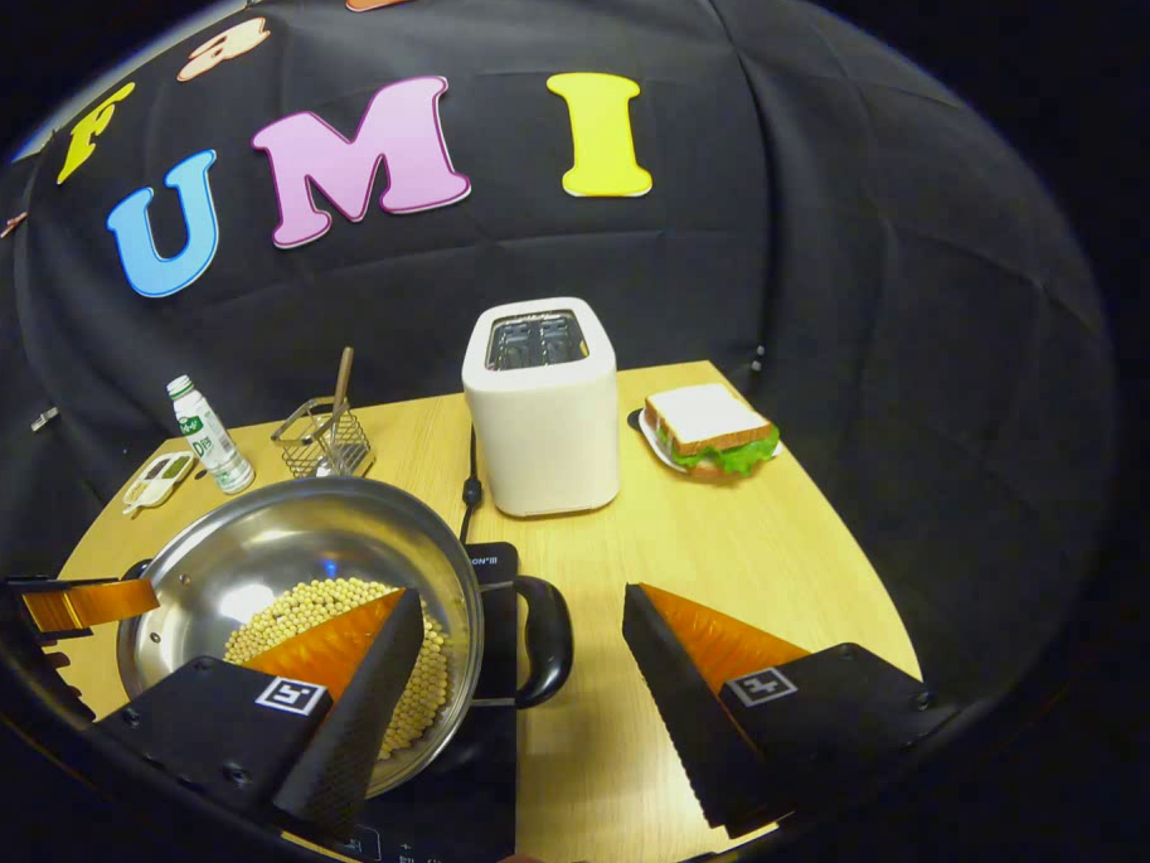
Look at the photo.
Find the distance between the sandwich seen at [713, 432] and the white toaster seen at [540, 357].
It comes to 177mm.

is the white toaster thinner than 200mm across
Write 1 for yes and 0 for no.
1

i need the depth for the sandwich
Maybe 338mm.

